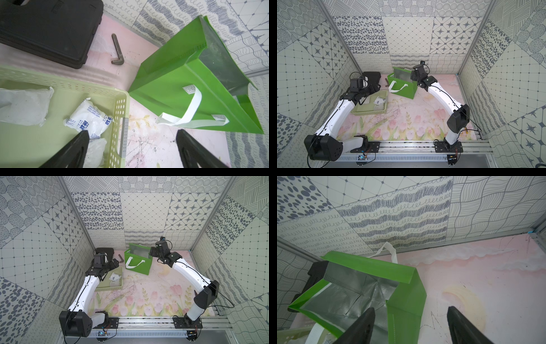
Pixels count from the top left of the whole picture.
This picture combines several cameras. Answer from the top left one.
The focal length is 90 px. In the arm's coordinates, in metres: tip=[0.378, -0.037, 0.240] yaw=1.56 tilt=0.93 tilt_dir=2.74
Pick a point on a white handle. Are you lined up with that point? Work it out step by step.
White handle: pixel (193, 104)
Spot straight below the gripper: (100, 126)
Gap right in the image ≈ 0.133 m
Gap up in the image ≈ 0.038 m
Image right, in the arm's axes = (cos(yaw), sin(yaw)) = (cos(1.56), sin(1.56)) = (0.011, 1.000)
Image up, in the arm's axes = (-sin(yaw), cos(yaw)) = (-1.000, 0.011)
Move = gap right * image right + gap up * image up = 0.133 * (0.011, 1.000) + 0.038 * (-1.000, 0.011) = (-0.037, 0.133) m
Target = tip + move = (0.378, -0.037) + (-0.037, 0.133) = (0.341, 0.096) m
Distance to move = sqrt((-0.037)^2 + 0.133^2) = 0.138 m
Lined up (within 0.02 m)? 0.138 >= 0.02, so no
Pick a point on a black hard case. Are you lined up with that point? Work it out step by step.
Black hard case: pixel (48, 29)
Spot straight below the gripper: (100, 126)
Gap right in the image ≈ -0.152 m
Gap up in the image ≈ 0.204 m
Image right, in the arm's axes = (cos(yaw), sin(yaw)) = (cos(1.56), sin(1.56)) = (0.011, 1.000)
Image up, in the arm's axes = (-sin(yaw), cos(yaw)) = (-1.000, 0.011)
Move = gap right * image right + gap up * image up = -0.152 * (0.011, 1.000) + 0.204 * (-1.000, 0.011) = (-0.206, -0.150) m
Target = tip + move = (0.378, -0.037) + (-0.206, -0.150) = (0.172, -0.187) m
Distance to move = sqrt((-0.206)^2 + (-0.150)^2) = 0.255 m
Lined up (within 0.02 m)? 0.255 >= 0.02, so no
